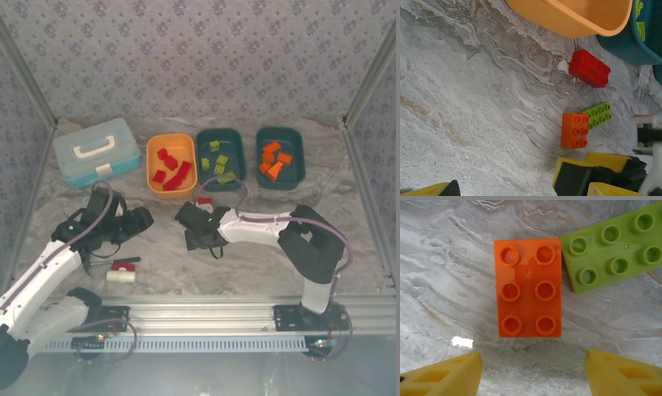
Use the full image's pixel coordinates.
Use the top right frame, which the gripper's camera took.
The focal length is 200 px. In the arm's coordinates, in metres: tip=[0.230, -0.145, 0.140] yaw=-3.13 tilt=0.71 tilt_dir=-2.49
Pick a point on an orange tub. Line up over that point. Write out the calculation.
Orange tub: pixel (572, 19)
Where the gripper would land: (449, 148)
Error right in the picture ≈ 0.102 m
Error up in the picture ≈ 0.127 m
Picture right, in the arm's axes = (cos(yaw), sin(yaw)) = (cos(-3.13), sin(-3.13)) = (-1.000, -0.012)
Picture up, in the arm's axes = (-sin(yaw), cos(yaw)) = (0.012, -1.000)
Move = error right × picture right + error up × picture up = 0.102 × (-1.000, -0.012) + 0.127 × (0.012, -1.000) = (-0.100, -0.128) m
Goal = tip + move = (0.230, -0.145) + (-0.100, -0.128) = (0.130, -0.273) m
Distance to move = √((-0.100)² + (-0.128)²) = 0.162 m
Lined up before the move (within 0.02 m)? 0.162 ≥ 0.02, so no
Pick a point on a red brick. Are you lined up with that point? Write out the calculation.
Red brick: pixel (588, 68)
Where the gripper would land: (449, 148)
Error right in the picture ≈ 0.181 m
Error up in the picture ≈ 0.094 m
Picture right, in the arm's axes = (cos(yaw), sin(yaw)) = (cos(-3.13), sin(-3.13)) = (-1.000, -0.012)
Picture up, in the arm's axes = (-sin(yaw), cos(yaw)) = (0.012, -1.000)
Move = error right × picture right + error up × picture up = 0.181 × (-1.000, -0.012) + 0.094 × (0.012, -1.000) = (-0.180, -0.096) m
Goal = tip + move = (0.230, -0.145) + (-0.180, -0.096) = (0.050, -0.241) m
Distance to move = √((-0.180)² + (-0.096)²) = 0.204 m
Lined up (within 0.02 m)? 0.204 ≥ 0.02, so no
